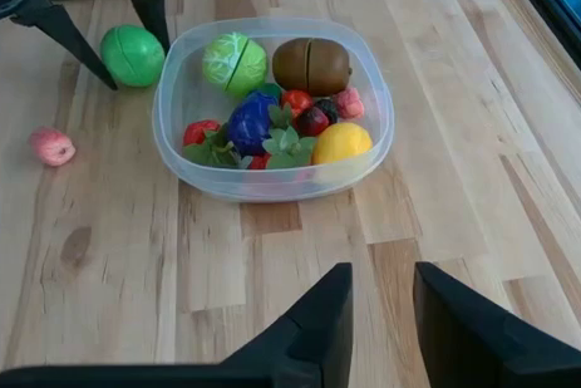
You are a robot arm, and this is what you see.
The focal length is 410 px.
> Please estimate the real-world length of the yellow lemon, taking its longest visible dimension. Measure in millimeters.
about 41 millimeters
